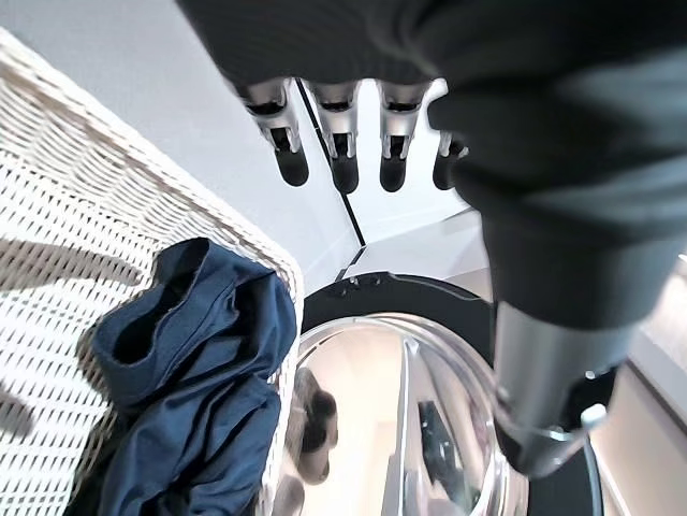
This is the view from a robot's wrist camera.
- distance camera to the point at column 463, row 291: 427mm
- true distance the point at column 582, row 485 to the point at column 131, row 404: 377mm
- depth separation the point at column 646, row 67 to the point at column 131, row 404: 207mm
